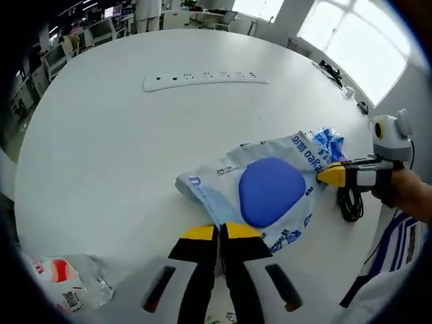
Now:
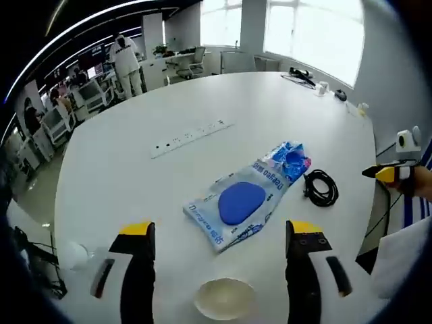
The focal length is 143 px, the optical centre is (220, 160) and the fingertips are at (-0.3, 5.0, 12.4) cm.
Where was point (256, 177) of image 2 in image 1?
[295, 156]
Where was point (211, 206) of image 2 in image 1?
[227, 187]
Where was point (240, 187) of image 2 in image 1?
[274, 165]
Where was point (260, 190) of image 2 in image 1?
[299, 178]
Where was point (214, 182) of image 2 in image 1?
[239, 146]
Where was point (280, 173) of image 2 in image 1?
[326, 161]
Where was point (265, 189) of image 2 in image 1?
[305, 177]
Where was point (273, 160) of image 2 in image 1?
[317, 142]
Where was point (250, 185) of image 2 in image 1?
[286, 165]
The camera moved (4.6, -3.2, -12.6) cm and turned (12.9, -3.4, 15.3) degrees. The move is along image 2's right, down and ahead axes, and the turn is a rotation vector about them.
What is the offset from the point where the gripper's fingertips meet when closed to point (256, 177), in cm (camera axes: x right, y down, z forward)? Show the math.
In image 1: (295, 156)
Lens distortion: too large to triangulate
Depth ≈ 31.6 cm
Right of the camera ≈ 8.2 cm
Down from the camera ≈ 3.8 cm
From the fingertips = (right, down, depth) - fingertips = (8.2, 3.8, 31.6) - (-0.3, 5.0, 12.4) = (8.5, -1.2, 19.2) cm
Would closing now pinch that exact spot? no
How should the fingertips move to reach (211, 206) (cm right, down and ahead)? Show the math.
In image 1: (227, 187)
Lens distortion: small
With the camera's turn undone = (227, 187) rotated by (-12.9, 3.4, -15.3) degrees = (248, 218)
Shift in x = 248 - 211 = 37 px
Pixels from centre = 248 - 220 = 28 px
Depth = (focal length · move right - pixels from centre · move ahead) / shift = (143 · 4.6 - 28 · (-12.6)) / 37 = (657.8 - (-352.8)) / 37 = 1010.6 / 37 = 27.3 cm
Right of the camera ≈ -1.7 cm
Down from the camera ≈ 9.2 cm
From the fingertips = (right, down, depth) - fingertips = (-1.7, 9.2, 27.3) - (-0.3, 5.0, 12.4) = (-1.4, 4.2, 14.9) cm
Would closing now pinch that exact spot? no
